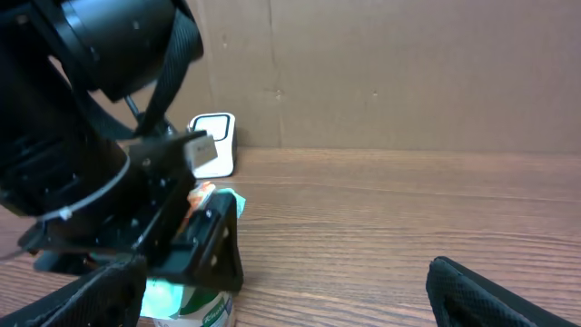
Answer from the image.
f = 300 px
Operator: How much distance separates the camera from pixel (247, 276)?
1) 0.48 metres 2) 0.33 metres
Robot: 2
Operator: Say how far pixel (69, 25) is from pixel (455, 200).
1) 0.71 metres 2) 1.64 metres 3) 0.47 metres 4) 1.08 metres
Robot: 3
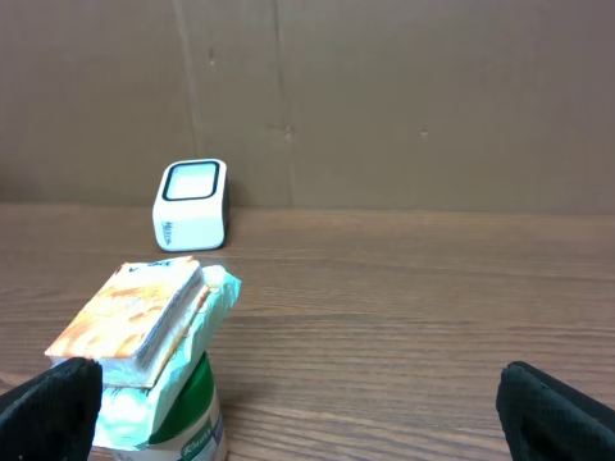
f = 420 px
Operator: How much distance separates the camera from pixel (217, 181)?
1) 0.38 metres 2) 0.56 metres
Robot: 2
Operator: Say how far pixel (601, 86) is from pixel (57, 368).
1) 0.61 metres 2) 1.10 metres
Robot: 1
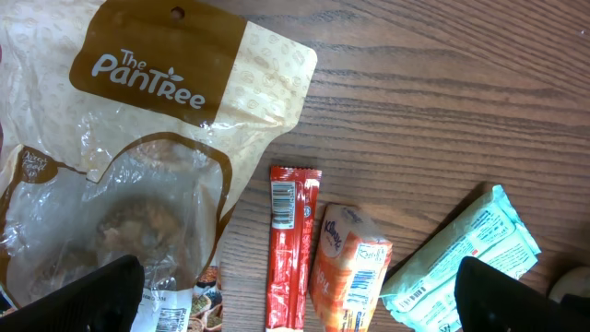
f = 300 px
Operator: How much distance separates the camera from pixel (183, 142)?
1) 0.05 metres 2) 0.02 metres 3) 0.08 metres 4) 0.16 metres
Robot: 4
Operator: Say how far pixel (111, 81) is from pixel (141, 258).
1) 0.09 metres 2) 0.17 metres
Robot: 1
